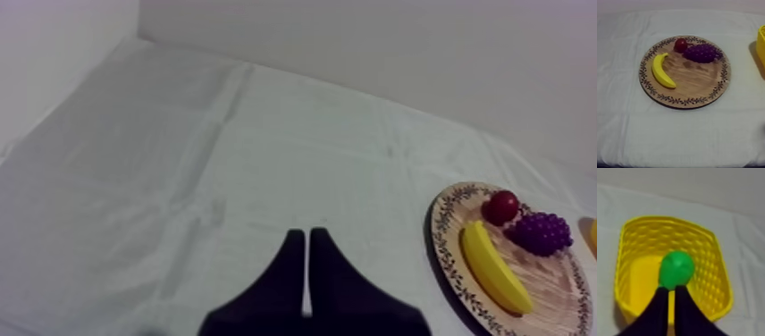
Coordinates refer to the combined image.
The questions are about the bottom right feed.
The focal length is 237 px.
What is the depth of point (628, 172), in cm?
63.0
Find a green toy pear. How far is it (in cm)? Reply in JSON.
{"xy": [677, 268], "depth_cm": 42.0}
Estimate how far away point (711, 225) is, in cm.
62.3
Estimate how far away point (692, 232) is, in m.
0.454
